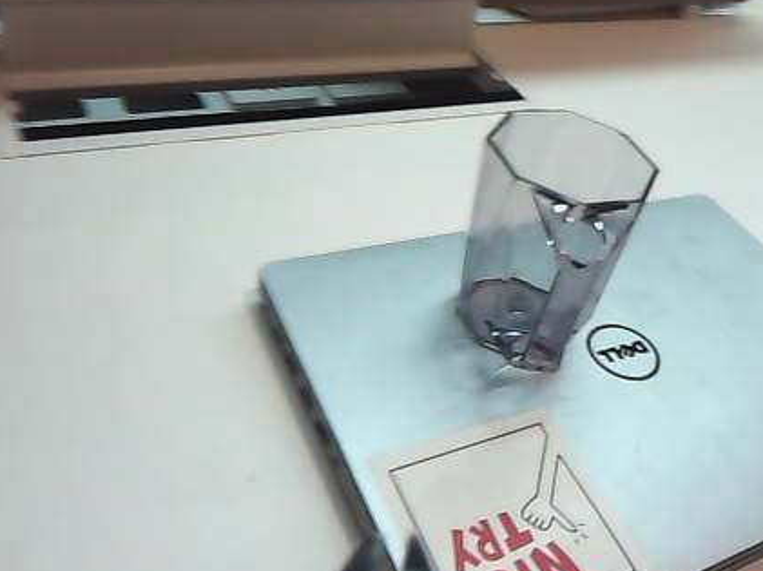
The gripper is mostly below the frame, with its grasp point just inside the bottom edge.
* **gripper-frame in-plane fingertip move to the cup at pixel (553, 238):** right 4.1 centimetres / down 9.1 centimetres
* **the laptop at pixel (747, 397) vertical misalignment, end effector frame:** down 19.9 centimetres
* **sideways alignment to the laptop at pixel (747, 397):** right 14.8 centimetres
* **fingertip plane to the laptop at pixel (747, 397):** 26.9 centimetres
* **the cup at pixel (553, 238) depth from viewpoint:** 35.1 centimetres
